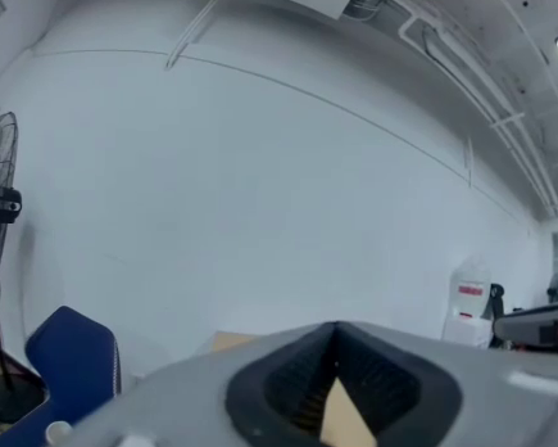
Q1. What's the distance from my viewpoint to the surface at (x=408, y=271) (metres)? Round it. Answer in JSON.
A1. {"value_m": 1.08}

Q2. I'd like the distance from the camera to the surface at (x=477, y=251). Use metres. Round it. Answer in JSON.
A2. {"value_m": 1.26}

Q3. Can you tell if the surface at (x=298, y=221) is closer to the camera than the surface at (x=454, y=90)? Answer in JSON.
A3. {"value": true}

